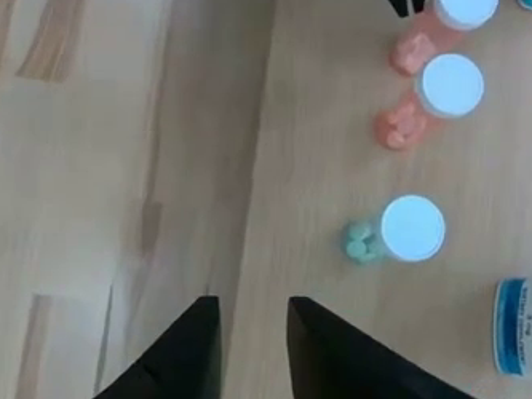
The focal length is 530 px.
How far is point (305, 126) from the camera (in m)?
0.275
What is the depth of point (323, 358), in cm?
8.0
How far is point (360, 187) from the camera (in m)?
0.272
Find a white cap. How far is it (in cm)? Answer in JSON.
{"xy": [412, 230], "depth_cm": 20.6}
